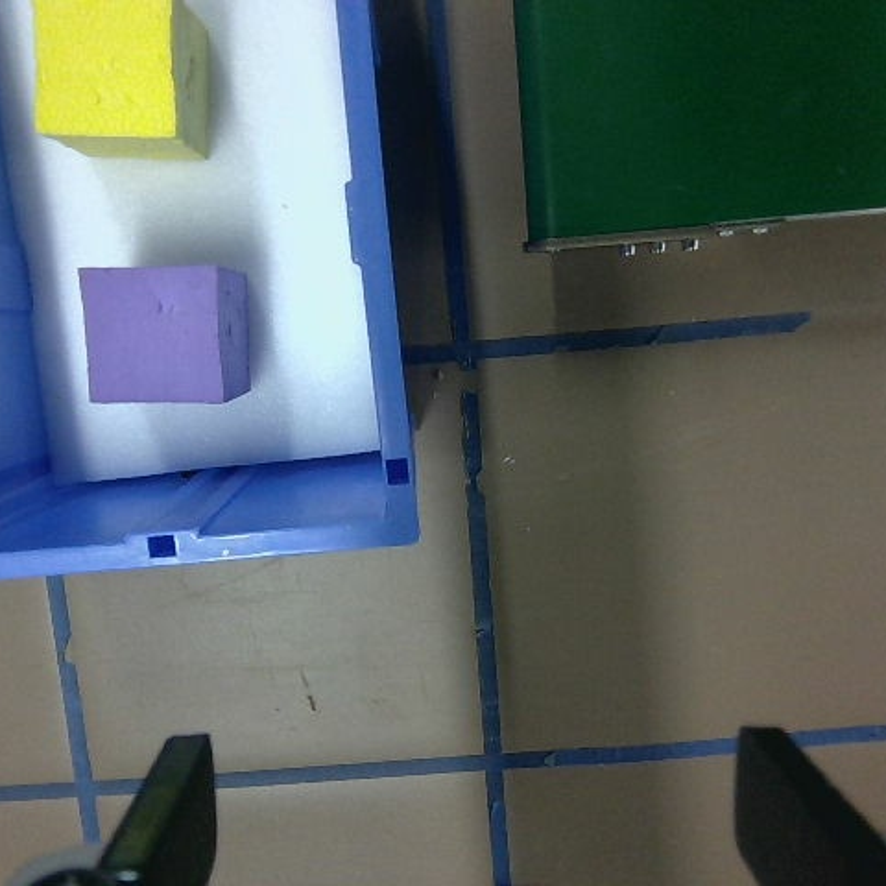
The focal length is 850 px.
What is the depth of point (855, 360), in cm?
45.1
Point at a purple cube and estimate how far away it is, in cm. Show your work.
Position in the image: (161, 333)
Edges: (163, 266), (167, 402)
Span in pixels = √((167 − 163)² + (402 − 266)²) = 136 px
Physical span ≈ 5.8 cm
Distance = focal length × physical span / span in pixels = 850 × 5.8 / 136 = 36.2 cm
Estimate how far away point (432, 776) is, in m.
0.499
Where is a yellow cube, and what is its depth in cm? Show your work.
Position in the image: (117, 71)
Edges: (35, 80), (207, 80)
Span in pixels = 207 − 35 = 172 px
Physical span ≈ 7.5 cm
Distance = focal length × physical span / span in pixels = 850 × 7.5 / 172 = 37.1 cm
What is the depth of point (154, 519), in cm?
36.1
